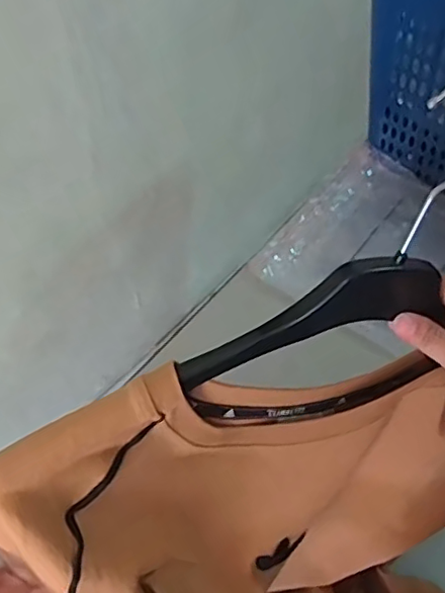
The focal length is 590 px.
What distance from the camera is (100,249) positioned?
130.8 centimetres

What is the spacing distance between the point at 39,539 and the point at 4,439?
105.2 cm

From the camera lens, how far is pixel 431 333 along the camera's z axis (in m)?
0.355

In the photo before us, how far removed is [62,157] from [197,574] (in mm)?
867

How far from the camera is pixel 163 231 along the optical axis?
1420 mm

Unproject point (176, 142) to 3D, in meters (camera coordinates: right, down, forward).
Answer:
(-0.096, -0.315, 1.339)

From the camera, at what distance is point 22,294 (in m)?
1.189

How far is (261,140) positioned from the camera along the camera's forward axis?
1.633m

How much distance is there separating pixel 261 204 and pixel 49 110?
0.750 m

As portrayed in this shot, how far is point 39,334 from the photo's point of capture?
126.5 centimetres

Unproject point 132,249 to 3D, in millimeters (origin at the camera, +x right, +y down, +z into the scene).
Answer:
(-200, -95, 1381)

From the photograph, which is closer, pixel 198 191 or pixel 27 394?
pixel 27 394

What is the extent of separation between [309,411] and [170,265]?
110.4cm

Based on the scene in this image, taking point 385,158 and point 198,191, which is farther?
point 198,191

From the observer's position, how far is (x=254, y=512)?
42.3 cm

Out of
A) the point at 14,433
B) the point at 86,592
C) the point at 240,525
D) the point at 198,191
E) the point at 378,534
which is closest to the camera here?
the point at 86,592

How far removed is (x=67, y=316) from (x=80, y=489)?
1014mm

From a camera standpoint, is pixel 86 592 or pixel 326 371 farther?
pixel 326 371

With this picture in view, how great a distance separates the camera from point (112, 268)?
1.361 metres

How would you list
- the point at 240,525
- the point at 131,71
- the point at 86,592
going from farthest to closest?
the point at 131,71 → the point at 240,525 → the point at 86,592

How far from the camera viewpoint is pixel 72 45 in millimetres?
1020

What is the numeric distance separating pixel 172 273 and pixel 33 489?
1216mm

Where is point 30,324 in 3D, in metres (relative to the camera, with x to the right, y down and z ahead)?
(-0.388, 0.065, 1.232)
